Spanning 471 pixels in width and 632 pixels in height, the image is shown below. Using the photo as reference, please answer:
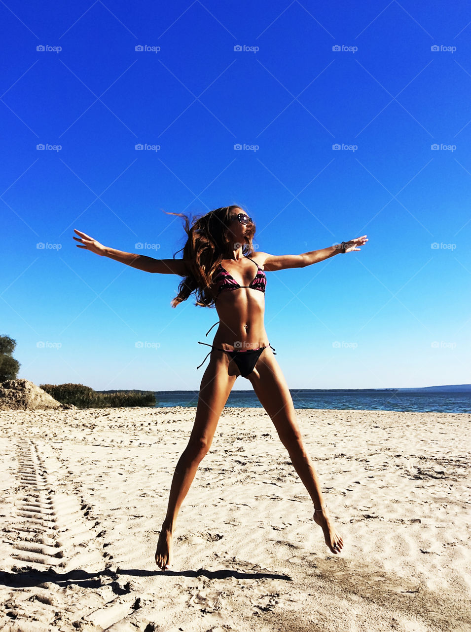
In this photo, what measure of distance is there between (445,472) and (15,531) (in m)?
5.85

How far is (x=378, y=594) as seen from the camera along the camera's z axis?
2568 mm

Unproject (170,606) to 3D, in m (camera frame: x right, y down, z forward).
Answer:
(-0.38, 1.71, 2.42)

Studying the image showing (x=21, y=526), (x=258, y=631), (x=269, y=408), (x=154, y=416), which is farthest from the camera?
(x=154, y=416)

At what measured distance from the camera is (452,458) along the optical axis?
7.44 m

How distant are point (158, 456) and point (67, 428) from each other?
559cm

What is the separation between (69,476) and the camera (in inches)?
234

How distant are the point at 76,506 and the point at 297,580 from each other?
8.71 ft

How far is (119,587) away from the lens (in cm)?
262

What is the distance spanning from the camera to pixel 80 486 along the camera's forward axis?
5340mm

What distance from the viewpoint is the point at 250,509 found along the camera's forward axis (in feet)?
14.3

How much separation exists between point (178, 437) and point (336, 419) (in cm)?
693

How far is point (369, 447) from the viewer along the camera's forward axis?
8.76 metres

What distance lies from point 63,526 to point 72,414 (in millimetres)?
14114

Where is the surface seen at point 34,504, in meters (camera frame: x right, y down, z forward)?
(-2.18, 2.04, 4.45)

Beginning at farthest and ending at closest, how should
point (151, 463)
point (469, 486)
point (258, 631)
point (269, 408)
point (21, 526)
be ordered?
1. point (151, 463)
2. point (469, 486)
3. point (21, 526)
4. point (269, 408)
5. point (258, 631)

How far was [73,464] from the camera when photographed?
6.83 metres

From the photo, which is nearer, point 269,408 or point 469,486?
point 269,408

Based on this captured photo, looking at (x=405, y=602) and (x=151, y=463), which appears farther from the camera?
(x=151, y=463)

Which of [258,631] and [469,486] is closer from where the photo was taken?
[258,631]

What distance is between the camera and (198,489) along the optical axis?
16.9 feet

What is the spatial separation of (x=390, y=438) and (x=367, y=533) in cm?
711

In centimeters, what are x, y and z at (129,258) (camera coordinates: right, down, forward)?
(-80, -43, 308)
